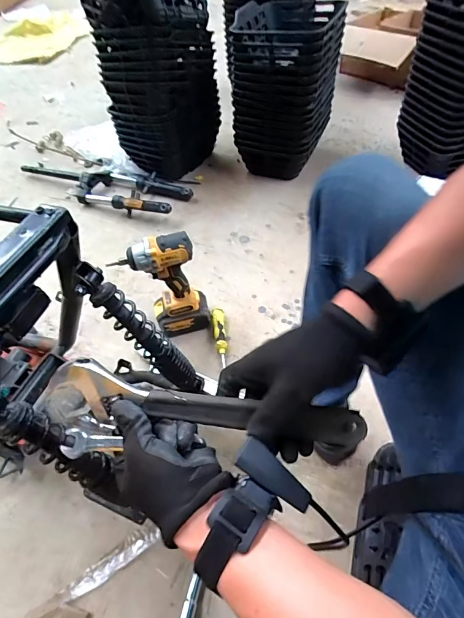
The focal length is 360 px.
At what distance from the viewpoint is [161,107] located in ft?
3.579

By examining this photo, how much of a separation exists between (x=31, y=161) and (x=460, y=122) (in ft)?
4.990

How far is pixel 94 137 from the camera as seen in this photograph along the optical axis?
151.2 centimetres

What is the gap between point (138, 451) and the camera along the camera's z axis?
0.301 meters

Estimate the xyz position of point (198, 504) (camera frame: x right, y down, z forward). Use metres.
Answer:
(-0.026, 0.149, 0.277)

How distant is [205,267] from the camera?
3.351ft

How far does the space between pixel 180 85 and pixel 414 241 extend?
1.074 metres

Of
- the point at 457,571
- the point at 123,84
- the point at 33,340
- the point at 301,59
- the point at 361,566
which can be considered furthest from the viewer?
the point at 123,84

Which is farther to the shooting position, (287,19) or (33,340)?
(287,19)

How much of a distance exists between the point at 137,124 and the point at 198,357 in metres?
0.815

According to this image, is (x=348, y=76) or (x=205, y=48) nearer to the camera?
(x=205, y=48)

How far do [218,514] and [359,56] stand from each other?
2.038m

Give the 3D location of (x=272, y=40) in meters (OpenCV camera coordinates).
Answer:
(0.109, -0.726, 0.983)

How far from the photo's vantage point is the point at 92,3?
3.482ft

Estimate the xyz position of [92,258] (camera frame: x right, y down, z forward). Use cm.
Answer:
(-42.0, -15.3, 109.9)

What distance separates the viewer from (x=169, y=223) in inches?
45.22

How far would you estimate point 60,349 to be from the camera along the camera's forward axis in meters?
0.699

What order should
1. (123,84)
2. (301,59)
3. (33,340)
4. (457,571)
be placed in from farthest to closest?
(123,84) > (301,59) > (33,340) > (457,571)

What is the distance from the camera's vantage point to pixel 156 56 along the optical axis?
1020 mm

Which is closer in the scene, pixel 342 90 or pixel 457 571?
pixel 457 571

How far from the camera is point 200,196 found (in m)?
1.230

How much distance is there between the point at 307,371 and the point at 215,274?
0.726 m

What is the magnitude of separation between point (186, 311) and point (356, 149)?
1129 millimetres
